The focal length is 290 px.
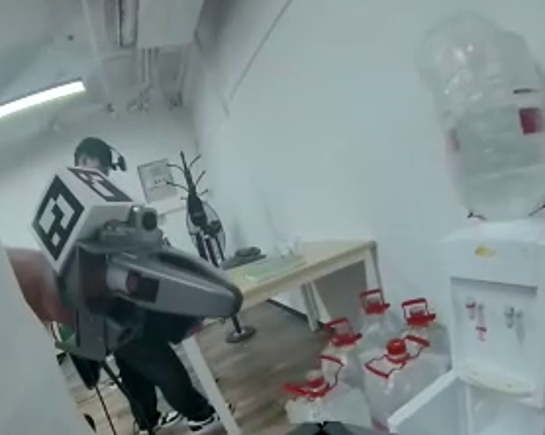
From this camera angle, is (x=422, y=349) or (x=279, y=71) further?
(x=279, y=71)

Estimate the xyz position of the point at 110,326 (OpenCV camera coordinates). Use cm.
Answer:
(-14.2, 8.7, 23.4)

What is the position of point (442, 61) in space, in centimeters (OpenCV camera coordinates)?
(38.0, -38.9, 61.6)

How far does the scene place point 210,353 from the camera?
2.434 metres

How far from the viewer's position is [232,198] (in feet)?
11.645

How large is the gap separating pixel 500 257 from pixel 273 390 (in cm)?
153.6

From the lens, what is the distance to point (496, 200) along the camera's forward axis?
23.33 inches

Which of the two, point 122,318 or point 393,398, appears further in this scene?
point 393,398

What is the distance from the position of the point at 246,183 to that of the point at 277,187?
0.723 meters

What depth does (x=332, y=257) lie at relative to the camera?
4.423 ft

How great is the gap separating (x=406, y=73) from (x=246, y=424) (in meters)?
1.816

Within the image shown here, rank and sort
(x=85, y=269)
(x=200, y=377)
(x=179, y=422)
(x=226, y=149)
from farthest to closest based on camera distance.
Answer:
(x=226, y=149)
(x=179, y=422)
(x=200, y=377)
(x=85, y=269)

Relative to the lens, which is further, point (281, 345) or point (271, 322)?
point (271, 322)

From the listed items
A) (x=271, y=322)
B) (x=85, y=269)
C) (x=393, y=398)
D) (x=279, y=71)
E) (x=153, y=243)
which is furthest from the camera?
(x=271, y=322)

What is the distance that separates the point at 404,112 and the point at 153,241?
109.4 centimetres

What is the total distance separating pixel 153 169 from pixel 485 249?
15.003 ft

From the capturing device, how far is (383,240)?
1.338m

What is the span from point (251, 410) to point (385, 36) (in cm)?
194.9

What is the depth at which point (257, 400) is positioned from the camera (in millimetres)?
1552

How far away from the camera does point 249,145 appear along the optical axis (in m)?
2.660

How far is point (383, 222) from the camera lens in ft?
4.295

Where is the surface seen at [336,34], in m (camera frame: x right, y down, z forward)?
(0.270, -0.883, 1.333)

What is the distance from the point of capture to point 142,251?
0.256m
